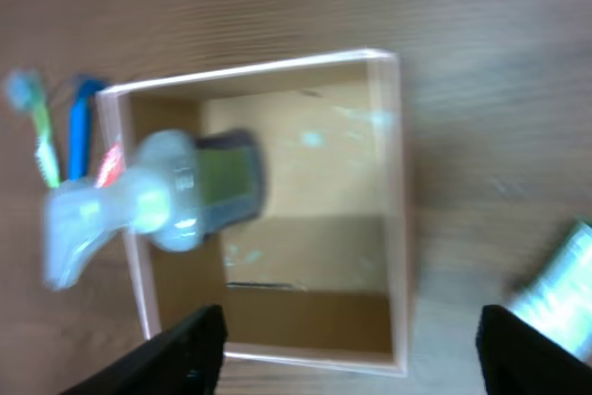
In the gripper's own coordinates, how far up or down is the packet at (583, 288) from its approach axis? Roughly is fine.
Move 10 cm down.
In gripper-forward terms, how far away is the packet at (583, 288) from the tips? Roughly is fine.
13 cm ahead.
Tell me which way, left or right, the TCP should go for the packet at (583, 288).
Looks like right.
